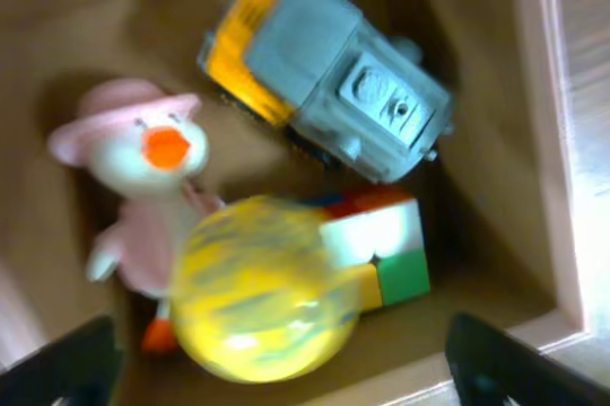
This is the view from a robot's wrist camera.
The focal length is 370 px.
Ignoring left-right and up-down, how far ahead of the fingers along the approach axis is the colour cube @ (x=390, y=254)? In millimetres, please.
71
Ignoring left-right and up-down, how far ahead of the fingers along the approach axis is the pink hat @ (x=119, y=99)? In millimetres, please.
85
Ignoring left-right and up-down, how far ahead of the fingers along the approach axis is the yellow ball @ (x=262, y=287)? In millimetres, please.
30
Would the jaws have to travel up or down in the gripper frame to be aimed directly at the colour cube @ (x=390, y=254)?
down
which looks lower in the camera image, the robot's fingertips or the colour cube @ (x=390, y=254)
the robot's fingertips
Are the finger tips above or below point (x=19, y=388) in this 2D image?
above
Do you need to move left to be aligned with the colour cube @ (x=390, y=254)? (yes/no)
no
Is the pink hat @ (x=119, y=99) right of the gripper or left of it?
left
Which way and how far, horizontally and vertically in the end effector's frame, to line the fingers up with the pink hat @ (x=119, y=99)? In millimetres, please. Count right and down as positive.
-69, -44
